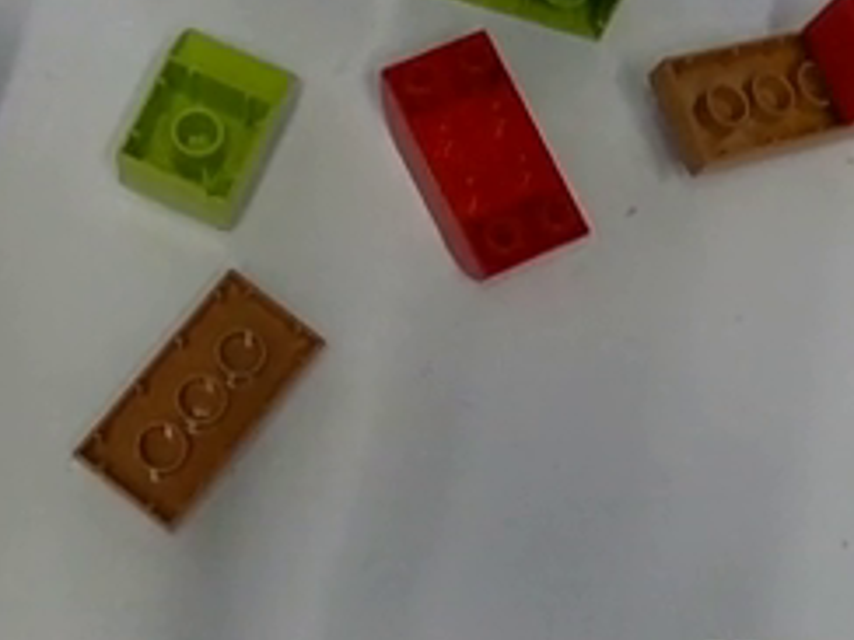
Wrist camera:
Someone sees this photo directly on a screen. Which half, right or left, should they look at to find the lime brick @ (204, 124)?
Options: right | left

left

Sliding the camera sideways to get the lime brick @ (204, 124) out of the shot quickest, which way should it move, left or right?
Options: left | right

right

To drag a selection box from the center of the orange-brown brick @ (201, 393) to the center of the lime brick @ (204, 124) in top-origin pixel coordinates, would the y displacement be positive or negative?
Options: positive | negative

negative

